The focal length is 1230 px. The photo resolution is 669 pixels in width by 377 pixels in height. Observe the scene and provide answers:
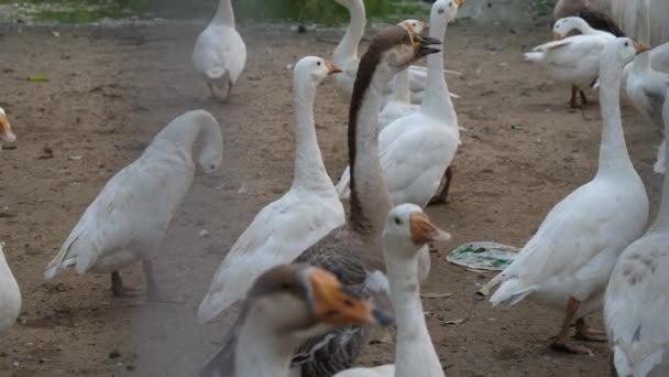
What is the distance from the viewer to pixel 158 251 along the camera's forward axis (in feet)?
15.1

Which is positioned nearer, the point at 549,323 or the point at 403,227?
the point at 403,227

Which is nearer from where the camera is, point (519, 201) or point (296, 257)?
point (296, 257)

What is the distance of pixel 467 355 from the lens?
12.6 feet

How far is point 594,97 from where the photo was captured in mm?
7629

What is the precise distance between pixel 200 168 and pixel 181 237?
0.81m

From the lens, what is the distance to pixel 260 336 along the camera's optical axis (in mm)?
1960

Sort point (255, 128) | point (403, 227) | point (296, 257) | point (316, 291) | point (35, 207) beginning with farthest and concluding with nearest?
1. point (255, 128)
2. point (35, 207)
3. point (296, 257)
4. point (403, 227)
5. point (316, 291)

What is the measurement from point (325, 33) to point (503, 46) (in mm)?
1276

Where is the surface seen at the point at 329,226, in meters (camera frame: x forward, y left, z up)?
(3.84, 0.02, -0.12)

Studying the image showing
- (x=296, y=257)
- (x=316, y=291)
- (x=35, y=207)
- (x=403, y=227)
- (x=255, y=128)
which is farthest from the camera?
(x=255, y=128)

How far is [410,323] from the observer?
2803 mm

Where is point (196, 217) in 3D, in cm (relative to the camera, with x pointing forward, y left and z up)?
(520, 58, -12)

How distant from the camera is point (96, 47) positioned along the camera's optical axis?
8.50 m

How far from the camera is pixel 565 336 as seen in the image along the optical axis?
384 cm

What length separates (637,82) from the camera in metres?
5.76

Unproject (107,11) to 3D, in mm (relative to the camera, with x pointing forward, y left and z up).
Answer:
(9156, 1690, 1314)

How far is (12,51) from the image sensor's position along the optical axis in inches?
333

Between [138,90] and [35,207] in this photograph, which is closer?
[35,207]

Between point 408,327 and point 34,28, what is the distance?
698 centimetres

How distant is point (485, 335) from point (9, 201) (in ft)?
8.05

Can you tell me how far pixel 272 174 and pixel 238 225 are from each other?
82 cm

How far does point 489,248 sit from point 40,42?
499 cm
